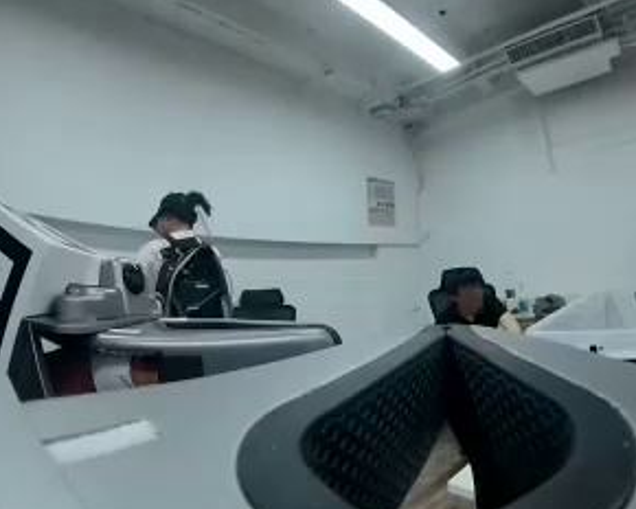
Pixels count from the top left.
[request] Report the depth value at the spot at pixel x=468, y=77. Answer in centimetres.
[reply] It's 273.9 centimetres away.
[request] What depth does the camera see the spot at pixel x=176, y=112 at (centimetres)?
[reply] 252.1 centimetres from the camera.
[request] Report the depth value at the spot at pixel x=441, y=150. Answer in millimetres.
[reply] About 3730 millimetres.
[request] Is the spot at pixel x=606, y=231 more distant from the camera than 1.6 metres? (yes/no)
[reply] yes
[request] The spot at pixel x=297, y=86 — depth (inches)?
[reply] 121.6 inches.
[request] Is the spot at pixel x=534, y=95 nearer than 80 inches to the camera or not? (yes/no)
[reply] no
